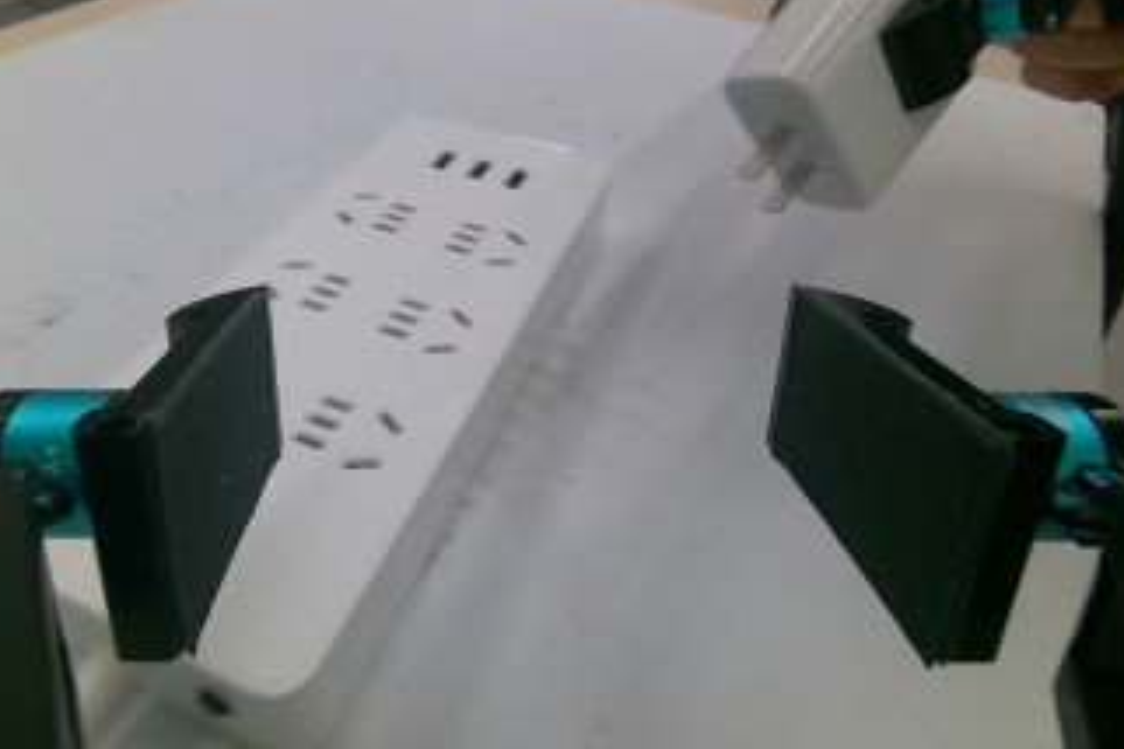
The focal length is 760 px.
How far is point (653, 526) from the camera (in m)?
0.197
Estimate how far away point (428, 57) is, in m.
0.419
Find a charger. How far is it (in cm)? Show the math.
Pixel: (810, 85)
Endpoints: (776, 19), (921, 135)
Apparent size = sqrt((921 - 776)**2 + (135 - 19)**2) = 186 px
Physical size ~ 4.5 cm
Distance from the camera = focal length * physical size / apparent size = 760 * 4.5 / 186 = 18.4 cm
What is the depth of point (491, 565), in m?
0.188
